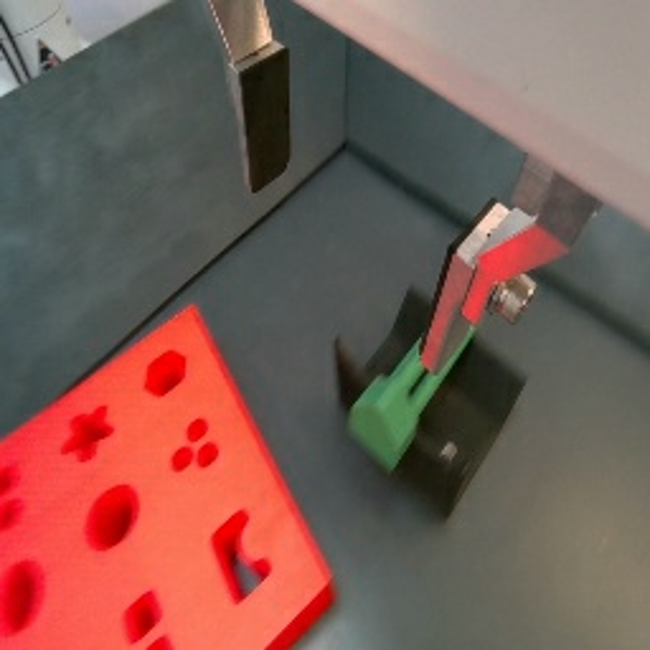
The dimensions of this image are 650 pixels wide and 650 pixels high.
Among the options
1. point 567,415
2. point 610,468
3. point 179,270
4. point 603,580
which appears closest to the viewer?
point 603,580

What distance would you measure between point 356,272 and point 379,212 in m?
0.08

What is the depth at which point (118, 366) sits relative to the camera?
35.8 centimetres

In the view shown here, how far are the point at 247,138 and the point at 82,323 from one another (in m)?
0.35

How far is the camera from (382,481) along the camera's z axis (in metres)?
0.34

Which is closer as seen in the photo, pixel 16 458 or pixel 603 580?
pixel 603 580

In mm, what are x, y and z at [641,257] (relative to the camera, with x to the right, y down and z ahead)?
(299, -49, 364)

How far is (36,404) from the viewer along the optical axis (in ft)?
1.29

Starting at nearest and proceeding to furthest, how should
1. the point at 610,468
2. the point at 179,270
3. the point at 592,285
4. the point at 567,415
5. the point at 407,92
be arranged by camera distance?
1. the point at 610,468
2. the point at 567,415
3. the point at 592,285
4. the point at 179,270
5. the point at 407,92

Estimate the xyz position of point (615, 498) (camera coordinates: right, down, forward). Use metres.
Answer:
(0.235, 0.101, 0.310)

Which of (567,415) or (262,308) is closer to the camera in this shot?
(567,415)

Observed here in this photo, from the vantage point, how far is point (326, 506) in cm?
33.1

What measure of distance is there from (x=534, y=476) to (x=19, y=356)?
48.2 cm

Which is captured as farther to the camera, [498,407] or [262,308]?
[262,308]

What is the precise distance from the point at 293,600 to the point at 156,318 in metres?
0.29

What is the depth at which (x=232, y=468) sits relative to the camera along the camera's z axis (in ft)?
0.99

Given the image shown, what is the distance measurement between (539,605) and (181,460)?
27.9cm

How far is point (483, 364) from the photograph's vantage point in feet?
1.13

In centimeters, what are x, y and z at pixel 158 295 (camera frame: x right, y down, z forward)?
(-17.8, -2.7, 44.4)

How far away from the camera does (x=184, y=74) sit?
1.482ft

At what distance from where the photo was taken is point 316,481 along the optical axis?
342mm

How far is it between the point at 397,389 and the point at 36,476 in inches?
11.38

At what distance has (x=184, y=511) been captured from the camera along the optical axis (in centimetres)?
29.0
